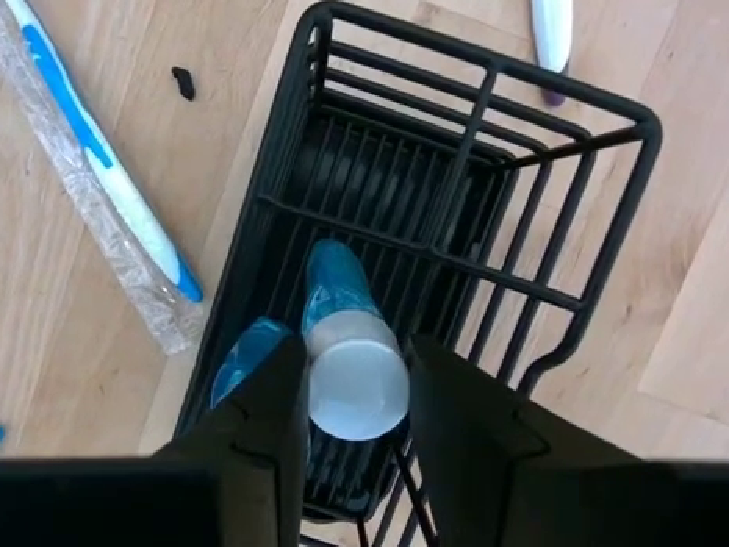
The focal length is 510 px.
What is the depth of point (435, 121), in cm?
19.5
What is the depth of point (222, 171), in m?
0.197
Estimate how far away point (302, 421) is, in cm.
7.9
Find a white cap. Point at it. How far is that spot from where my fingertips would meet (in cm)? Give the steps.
Where the fingertips would meet: at (355, 354), depth ≈ 10.9 cm
White cap: at (357, 368), depth ≈ 9.9 cm
Ahead = object depth - fingertip depth = 9.9 - 10.9 = -1.0 cm
Right of the fingertips ≈ -0.1 cm
Down from the fingertips ≈ 0.1 cm
Straight-line distance = √(ahead² + right² + down²) = √((-1.0)² + (-0.1)² + 0.1²) = 1.0 cm
